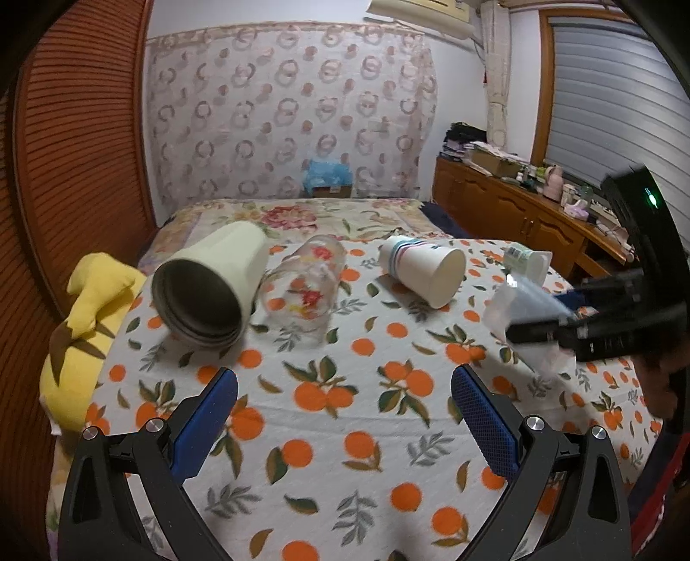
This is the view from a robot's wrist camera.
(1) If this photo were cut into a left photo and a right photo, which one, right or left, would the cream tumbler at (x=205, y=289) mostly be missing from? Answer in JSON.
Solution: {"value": "right"}
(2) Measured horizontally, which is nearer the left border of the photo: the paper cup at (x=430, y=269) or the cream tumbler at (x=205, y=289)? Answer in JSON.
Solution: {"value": "the cream tumbler"}
